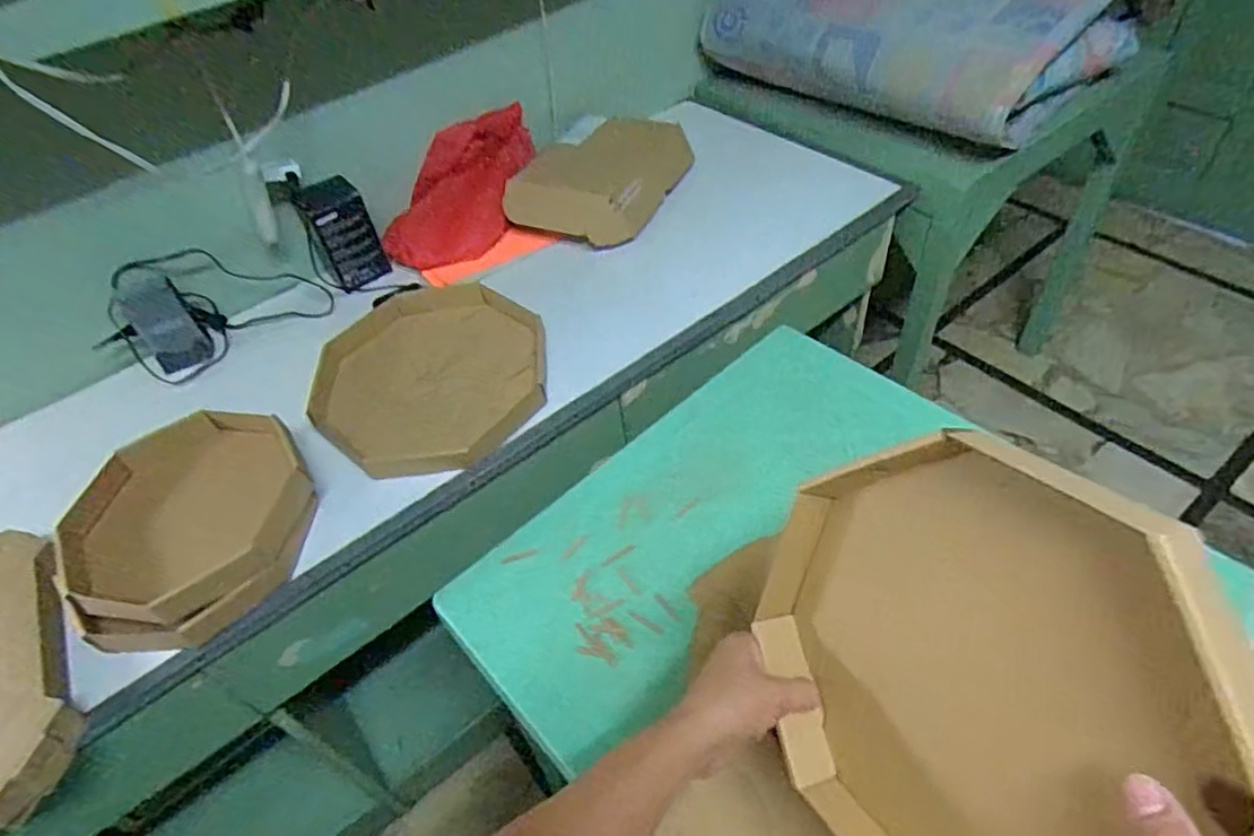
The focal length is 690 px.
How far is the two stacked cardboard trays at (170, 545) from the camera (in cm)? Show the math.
Edge pixels: (55, 530), (309, 530)
Real span ~ 27.8 cm
Span in pixels = 309 - 55 = 254 px
Distance from the camera = focal length * real span / span in pixels = 690 * 27.8 / 254 = 75.5 cm
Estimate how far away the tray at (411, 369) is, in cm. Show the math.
Edge pixels: (311, 381), (547, 380)
Real span ~ 31.5 cm
Span in pixels = sqrt((547 - 311)**2 + (381 - 380)**2) = 236 px
Distance from the camera = focal length * real span / span in pixels = 690 * 31.5 / 236 = 92.1 cm
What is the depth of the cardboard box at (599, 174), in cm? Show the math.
Edge pixels: (512, 224), (689, 143)
Real span ~ 32.8 cm
Span in pixels = sqrt((689 - 512)**2 + (224 - 143)**2) = 195 px
Distance from the camera = focal length * real span / span in pixels = 690 * 32.8 / 195 = 116.1 cm
